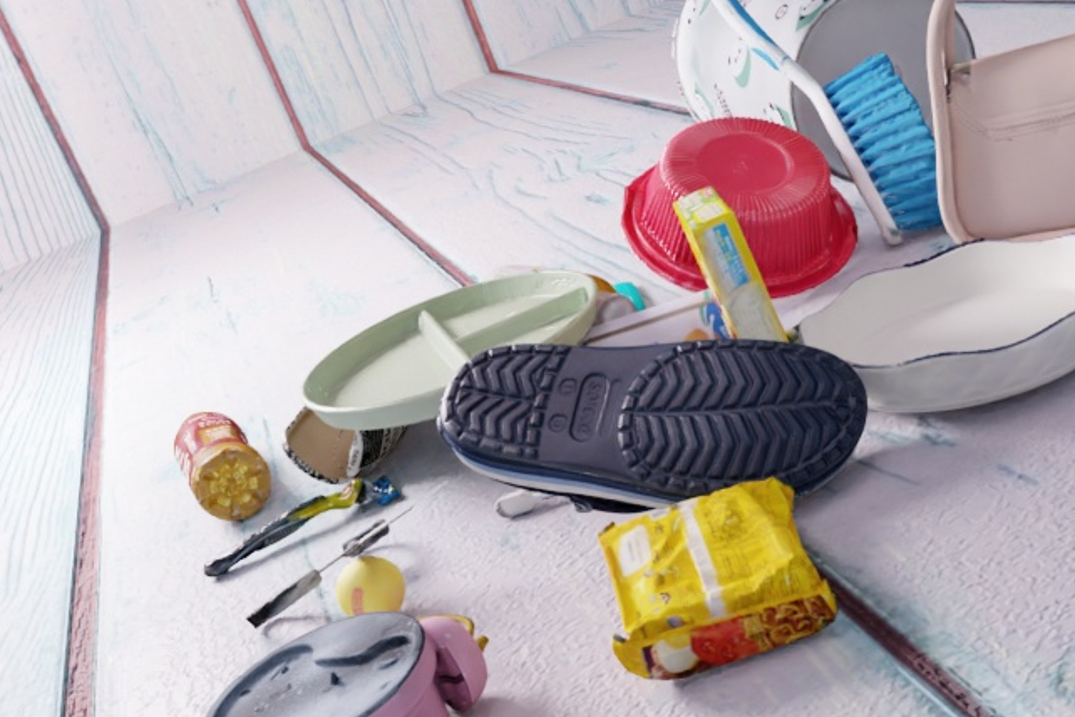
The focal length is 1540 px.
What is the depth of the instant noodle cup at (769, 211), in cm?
122.1
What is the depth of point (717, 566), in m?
0.758
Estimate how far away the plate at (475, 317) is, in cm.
112.5
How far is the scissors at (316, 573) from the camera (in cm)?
93.6
